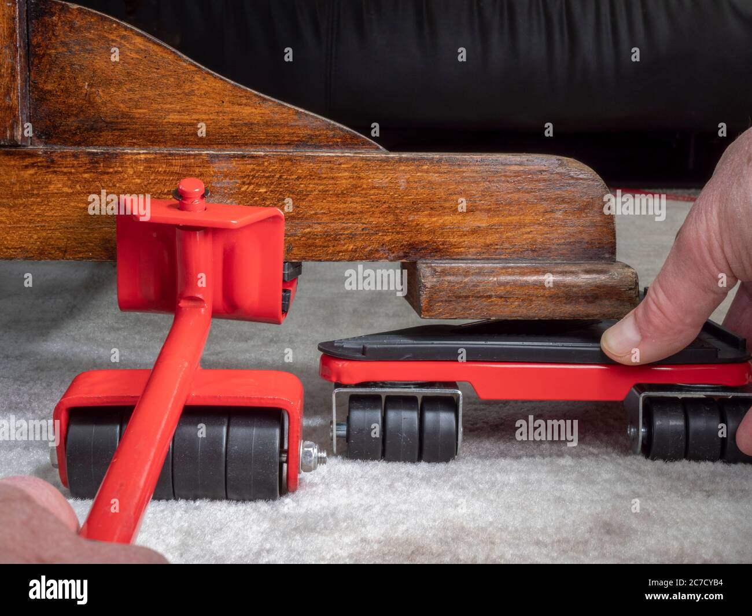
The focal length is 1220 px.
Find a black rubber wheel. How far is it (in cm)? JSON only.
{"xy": [254, 454], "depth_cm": 41.6}
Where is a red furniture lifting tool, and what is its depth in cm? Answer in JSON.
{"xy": [195, 292], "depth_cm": 43.7}
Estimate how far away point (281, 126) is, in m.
0.472
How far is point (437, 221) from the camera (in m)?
0.461
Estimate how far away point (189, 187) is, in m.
0.424
